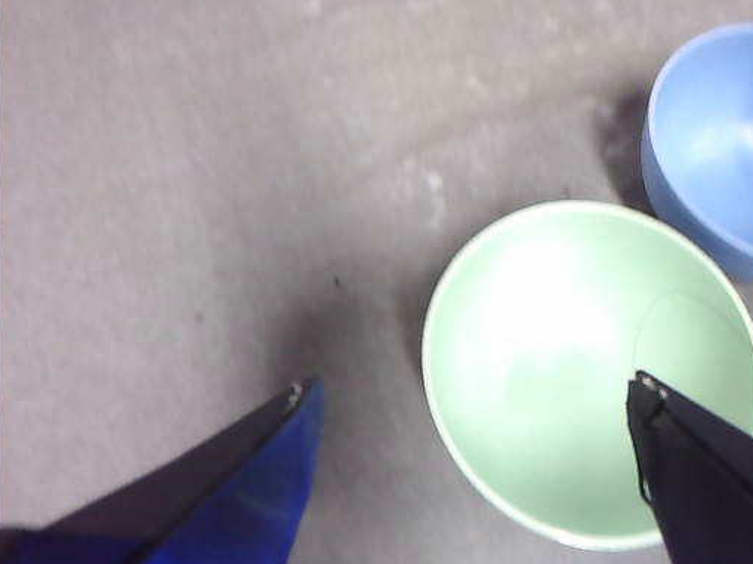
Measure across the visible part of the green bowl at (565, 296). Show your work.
Actual span ≈ 15.0 cm
Opposite edges: (474, 483), (700, 250)
Span in the image = √((700 - 474)² + (483 - 250)²) = 325 px
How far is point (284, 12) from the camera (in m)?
0.459
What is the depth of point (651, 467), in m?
0.119
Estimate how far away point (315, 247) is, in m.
0.389
